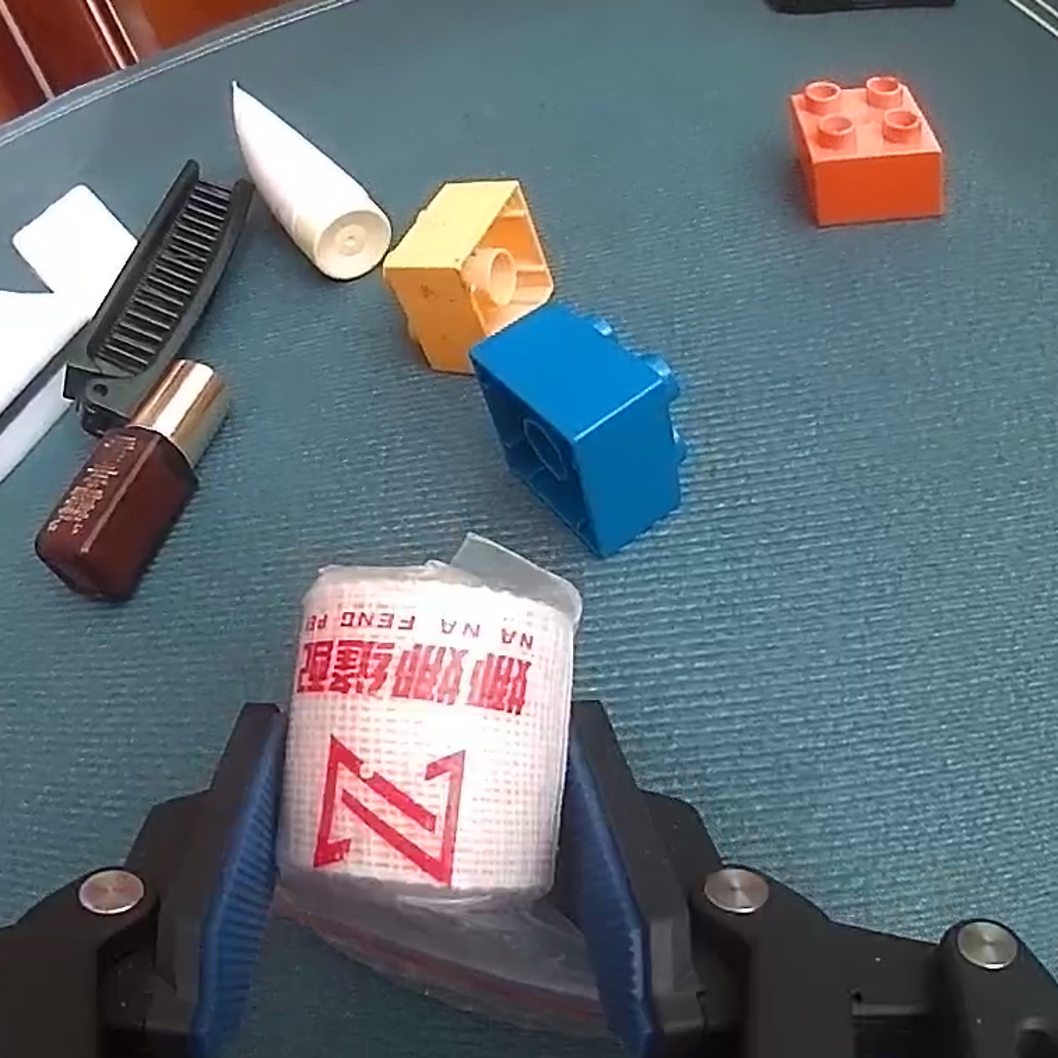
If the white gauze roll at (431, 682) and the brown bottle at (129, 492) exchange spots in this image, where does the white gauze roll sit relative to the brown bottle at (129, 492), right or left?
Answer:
Left
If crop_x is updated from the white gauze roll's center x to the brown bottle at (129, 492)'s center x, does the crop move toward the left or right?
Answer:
Left
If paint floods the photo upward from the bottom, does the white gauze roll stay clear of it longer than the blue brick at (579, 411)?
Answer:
No
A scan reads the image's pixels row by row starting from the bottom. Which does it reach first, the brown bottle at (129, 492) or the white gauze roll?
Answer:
The white gauze roll
